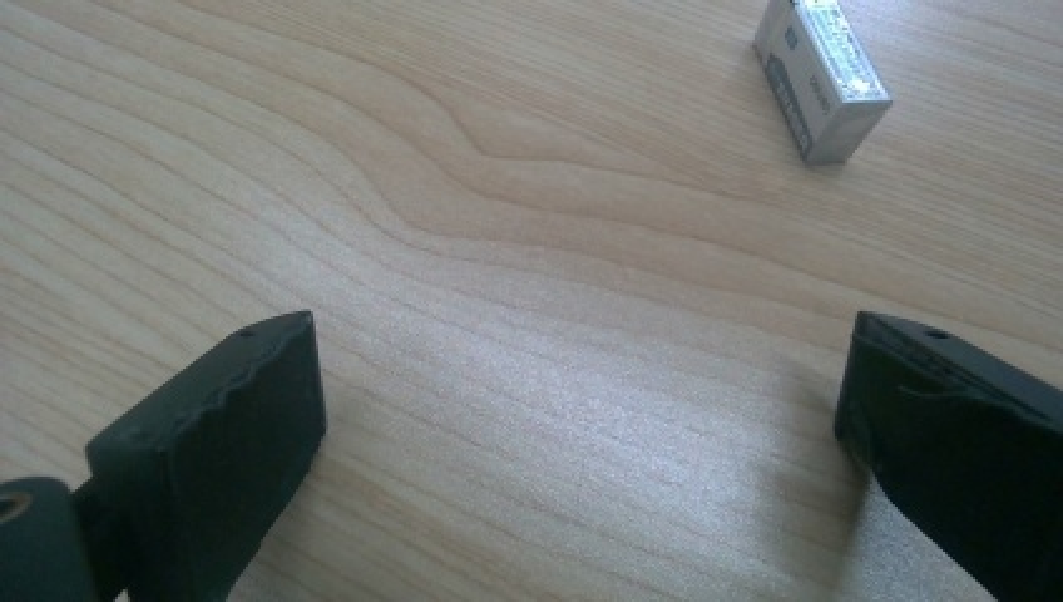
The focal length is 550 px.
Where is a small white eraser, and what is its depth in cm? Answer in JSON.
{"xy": [828, 91], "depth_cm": 11.3}
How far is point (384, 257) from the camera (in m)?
0.114
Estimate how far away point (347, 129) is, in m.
0.130
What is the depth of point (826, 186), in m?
0.121
